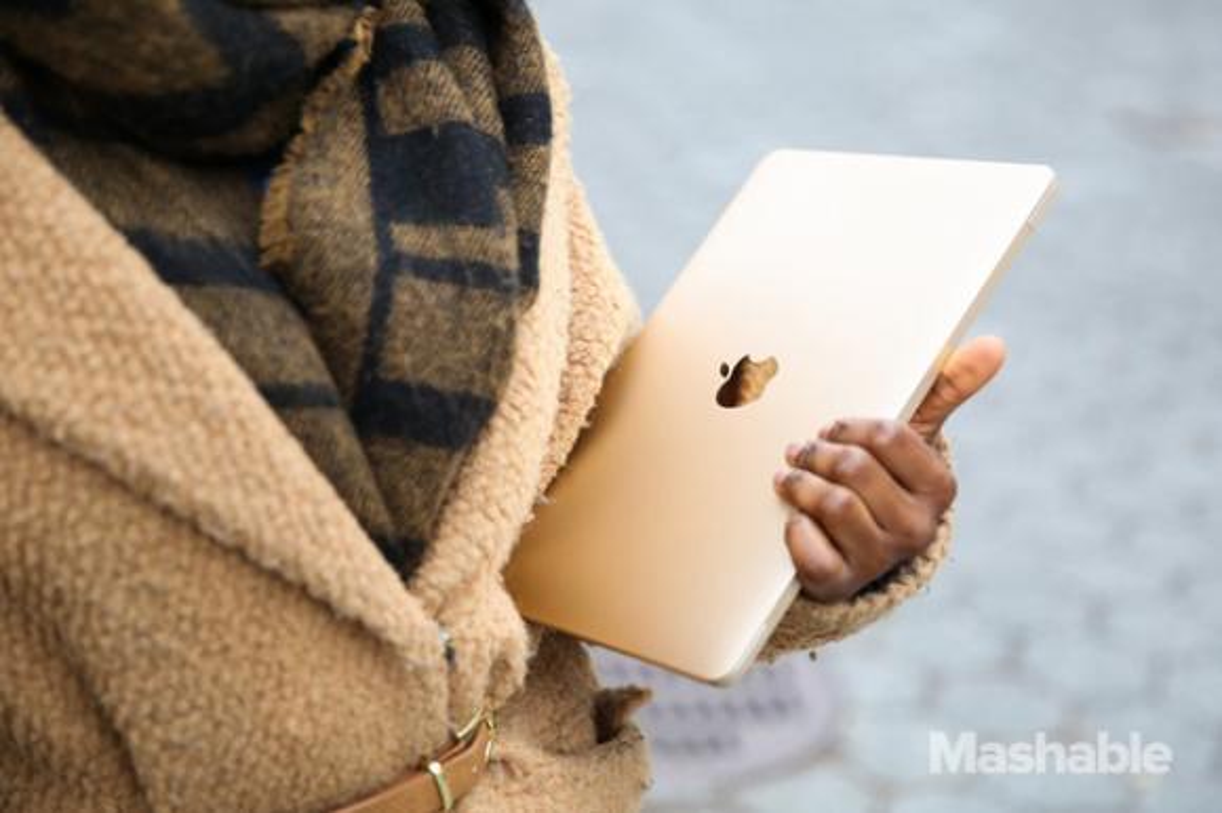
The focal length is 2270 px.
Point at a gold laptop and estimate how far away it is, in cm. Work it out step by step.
Location: (759, 388)
Endpoints: (569, 632), (944, 161)
Apparent span = sqrt((944 - 569)^2 + (632 - 161)^2) = 602 px
Physical span: about 27.0 cm
Distance = focal length * physical span / apparent span = 2270 * 27.0 / 602 = 101.8 cm
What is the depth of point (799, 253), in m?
1.050
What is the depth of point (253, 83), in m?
0.882
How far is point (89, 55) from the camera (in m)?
0.851
